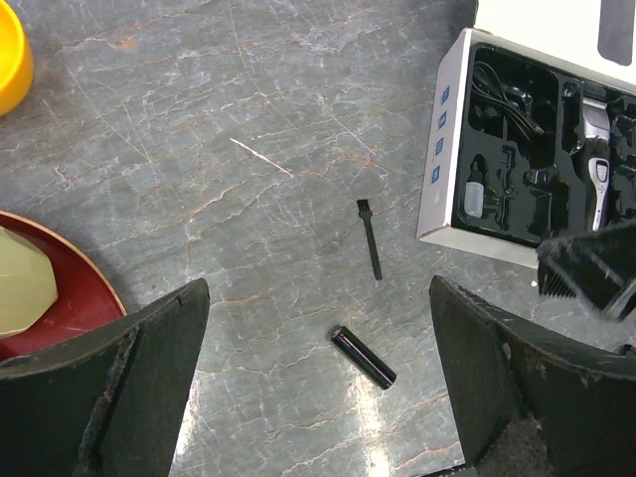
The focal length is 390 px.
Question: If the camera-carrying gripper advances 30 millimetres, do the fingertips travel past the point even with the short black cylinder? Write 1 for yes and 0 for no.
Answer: 0

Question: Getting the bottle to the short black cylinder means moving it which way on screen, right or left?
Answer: Left.

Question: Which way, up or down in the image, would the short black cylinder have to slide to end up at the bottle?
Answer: Up.

